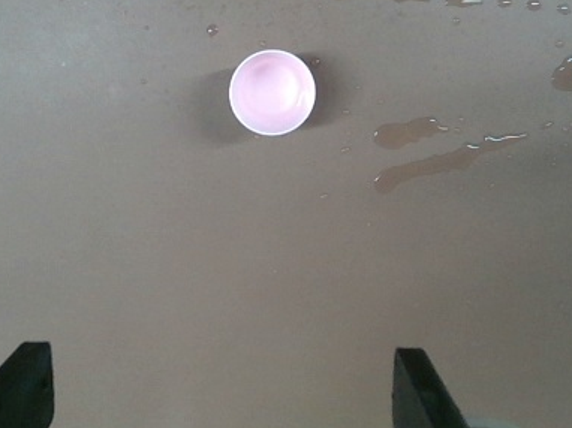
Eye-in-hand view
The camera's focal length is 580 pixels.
(1) Looking at the gripper, is the pink cup located at <271, 86> off to its left or its right?
Solution: Right
(2) How far is the pink cup located at <271, 86> in front of your fingers, counting only the gripper's forward direction (centimetres)?
Solution: 41.0 centimetres
(3) Up-down offset from the TCP line to the pink cup located at <271, 86>, per the wrist camera (centimetres)?
Solution: Up by 9.9 centimetres
